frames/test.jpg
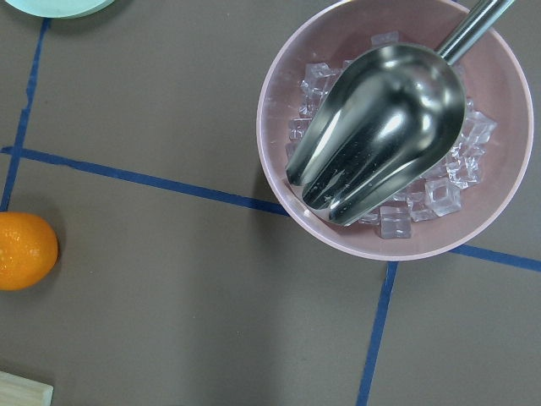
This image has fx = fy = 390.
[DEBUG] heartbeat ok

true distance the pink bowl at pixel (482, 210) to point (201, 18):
12.6 inches
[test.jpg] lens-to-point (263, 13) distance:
15.5 inches
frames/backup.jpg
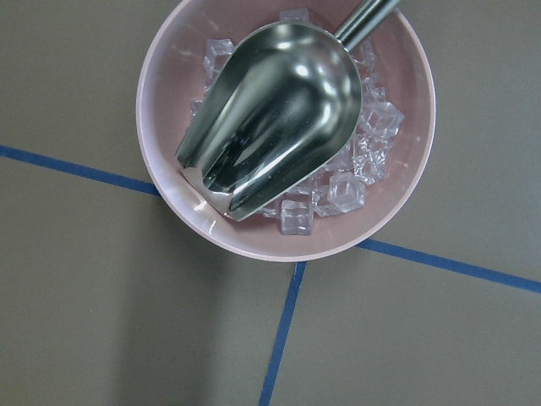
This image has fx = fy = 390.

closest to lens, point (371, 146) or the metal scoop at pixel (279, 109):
the metal scoop at pixel (279, 109)
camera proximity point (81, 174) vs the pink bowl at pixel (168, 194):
the pink bowl at pixel (168, 194)
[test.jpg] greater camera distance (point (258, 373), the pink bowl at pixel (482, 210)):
point (258, 373)
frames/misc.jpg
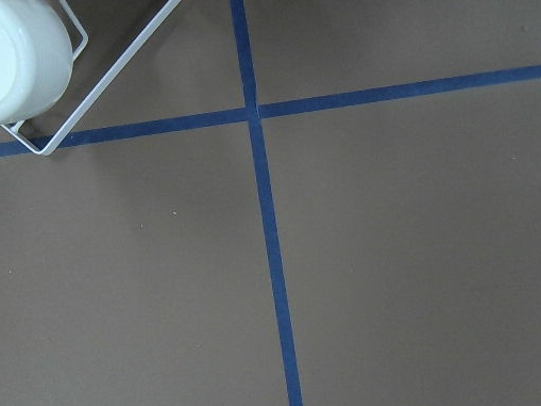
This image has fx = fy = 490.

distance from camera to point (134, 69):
14.1 inches
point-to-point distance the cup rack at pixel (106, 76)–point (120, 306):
6.6 inches
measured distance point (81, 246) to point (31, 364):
3.8 inches
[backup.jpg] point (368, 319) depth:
14.4 inches
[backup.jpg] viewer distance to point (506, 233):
14.1 inches
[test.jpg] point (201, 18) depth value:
15.7 inches
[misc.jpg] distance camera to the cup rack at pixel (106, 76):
13.7 inches
